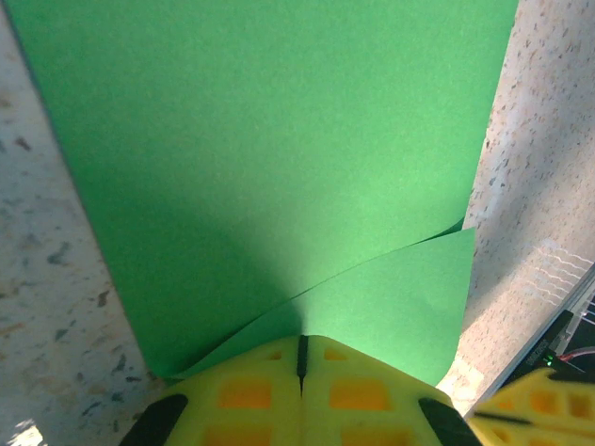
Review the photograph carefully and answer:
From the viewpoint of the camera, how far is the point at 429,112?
0.298 feet

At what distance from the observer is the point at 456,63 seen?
9.0 cm

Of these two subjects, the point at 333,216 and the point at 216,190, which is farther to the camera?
the point at 333,216

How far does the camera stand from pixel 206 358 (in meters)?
0.073

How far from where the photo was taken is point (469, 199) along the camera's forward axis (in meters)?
0.128

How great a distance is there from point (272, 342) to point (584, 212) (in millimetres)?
300

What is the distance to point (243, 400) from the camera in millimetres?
65

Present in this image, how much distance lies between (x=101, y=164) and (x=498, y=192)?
5.64 inches

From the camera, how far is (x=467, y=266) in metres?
0.148

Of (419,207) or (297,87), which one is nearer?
(297,87)

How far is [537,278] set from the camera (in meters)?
0.264

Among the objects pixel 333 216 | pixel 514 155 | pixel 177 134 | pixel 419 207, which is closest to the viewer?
pixel 177 134

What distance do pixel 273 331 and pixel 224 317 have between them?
0.016 m

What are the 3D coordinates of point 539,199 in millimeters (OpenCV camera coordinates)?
(124, -12, 186)

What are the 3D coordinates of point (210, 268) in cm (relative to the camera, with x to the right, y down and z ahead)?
(-1.6, 0.8, 6.6)

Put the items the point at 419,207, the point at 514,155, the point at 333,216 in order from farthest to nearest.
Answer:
the point at 514,155 → the point at 419,207 → the point at 333,216

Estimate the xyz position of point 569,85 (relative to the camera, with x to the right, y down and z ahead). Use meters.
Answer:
(0.110, -0.056, 0.147)

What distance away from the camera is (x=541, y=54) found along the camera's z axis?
119 mm

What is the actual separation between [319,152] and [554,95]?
4.84 inches

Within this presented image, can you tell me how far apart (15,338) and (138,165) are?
0.094ft

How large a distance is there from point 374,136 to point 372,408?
0.054 meters

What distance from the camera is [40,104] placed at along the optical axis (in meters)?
0.041

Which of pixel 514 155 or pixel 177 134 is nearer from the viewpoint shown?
pixel 177 134
